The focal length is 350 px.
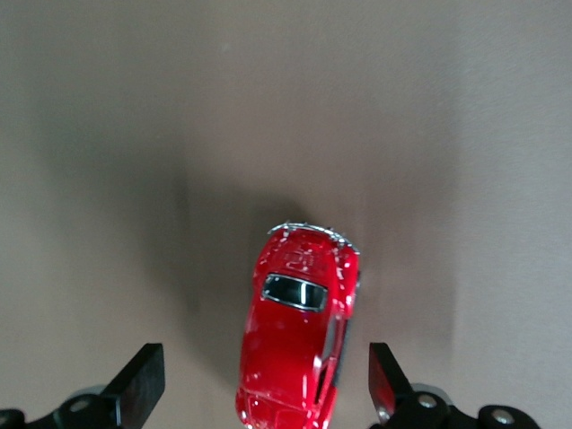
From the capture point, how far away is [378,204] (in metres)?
0.14

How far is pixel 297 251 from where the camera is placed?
5.29 inches

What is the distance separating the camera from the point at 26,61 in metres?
0.18

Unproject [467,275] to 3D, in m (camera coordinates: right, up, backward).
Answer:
(0.073, -0.024, -0.138)

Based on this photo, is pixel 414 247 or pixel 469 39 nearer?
pixel 469 39

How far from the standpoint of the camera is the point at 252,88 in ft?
0.49

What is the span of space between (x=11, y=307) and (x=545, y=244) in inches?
11.91

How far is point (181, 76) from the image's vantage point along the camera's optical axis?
6.25 inches

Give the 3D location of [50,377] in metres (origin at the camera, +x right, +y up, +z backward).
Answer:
(-0.159, -0.110, -0.233)

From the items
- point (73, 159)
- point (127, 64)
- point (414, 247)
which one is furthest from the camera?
point (73, 159)

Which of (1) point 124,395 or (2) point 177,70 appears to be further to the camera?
(2) point 177,70

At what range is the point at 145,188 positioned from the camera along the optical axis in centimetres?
17.7

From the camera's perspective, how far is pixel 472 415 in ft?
0.48

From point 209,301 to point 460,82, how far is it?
0.15 m

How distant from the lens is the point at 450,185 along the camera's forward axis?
134 millimetres

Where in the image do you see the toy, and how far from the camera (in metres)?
(299,327), 0.130 metres

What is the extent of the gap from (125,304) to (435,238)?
0.17 meters

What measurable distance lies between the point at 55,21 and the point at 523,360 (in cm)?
26.4
